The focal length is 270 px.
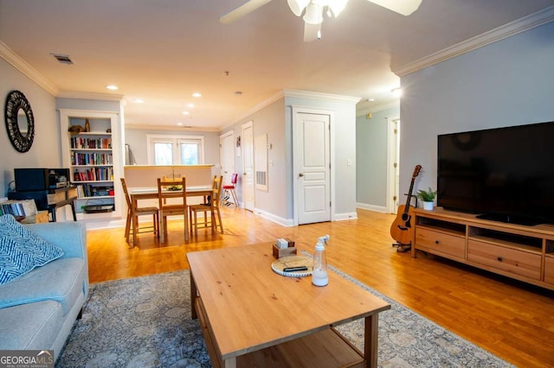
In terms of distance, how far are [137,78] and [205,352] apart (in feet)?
12.3

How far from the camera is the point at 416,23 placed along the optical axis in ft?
8.29

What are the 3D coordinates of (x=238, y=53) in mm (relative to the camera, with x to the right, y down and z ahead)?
(-442, -1495, 3107)

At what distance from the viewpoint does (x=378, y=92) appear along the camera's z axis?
4957 mm

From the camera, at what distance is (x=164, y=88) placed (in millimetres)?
4414

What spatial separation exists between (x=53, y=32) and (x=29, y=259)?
2199 mm

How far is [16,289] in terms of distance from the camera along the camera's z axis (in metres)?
1.35

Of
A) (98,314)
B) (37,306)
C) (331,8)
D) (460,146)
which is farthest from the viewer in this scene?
(460,146)

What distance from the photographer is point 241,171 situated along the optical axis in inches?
287

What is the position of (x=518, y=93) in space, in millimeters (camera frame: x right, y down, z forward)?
(2275, -851, 2547)

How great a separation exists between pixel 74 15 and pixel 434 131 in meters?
3.86

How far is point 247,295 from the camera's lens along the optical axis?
1.35 m

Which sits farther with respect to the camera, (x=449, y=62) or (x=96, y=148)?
(x=96, y=148)

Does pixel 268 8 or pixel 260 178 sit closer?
pixel 268 8

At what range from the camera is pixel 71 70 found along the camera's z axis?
353 centimetres

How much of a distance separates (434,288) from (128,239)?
3947 millimetres

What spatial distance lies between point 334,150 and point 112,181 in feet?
13.7

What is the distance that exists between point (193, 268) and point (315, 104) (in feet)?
13.0

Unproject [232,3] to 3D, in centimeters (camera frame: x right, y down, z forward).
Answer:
(-35, -144, 215)

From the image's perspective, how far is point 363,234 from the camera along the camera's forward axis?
4164mm

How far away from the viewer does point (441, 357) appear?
1494 mm

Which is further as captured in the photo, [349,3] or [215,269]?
[349,3]

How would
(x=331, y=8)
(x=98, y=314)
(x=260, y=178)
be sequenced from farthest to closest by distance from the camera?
(x=260, y=178)
(x=98, y=314)
(x=331, y=8)
